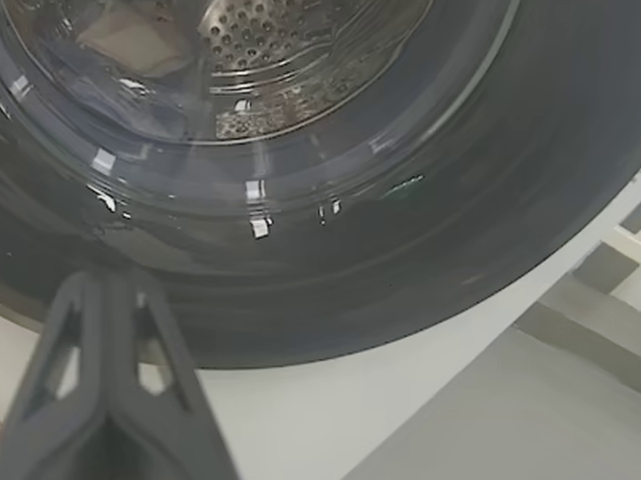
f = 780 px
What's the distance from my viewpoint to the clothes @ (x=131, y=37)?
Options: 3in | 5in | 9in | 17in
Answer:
17in
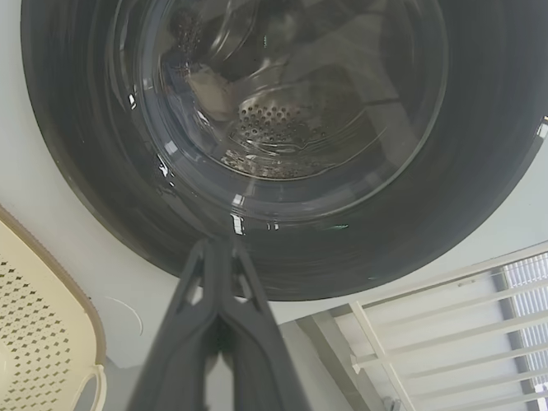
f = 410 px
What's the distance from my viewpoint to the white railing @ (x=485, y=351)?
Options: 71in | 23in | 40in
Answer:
71in
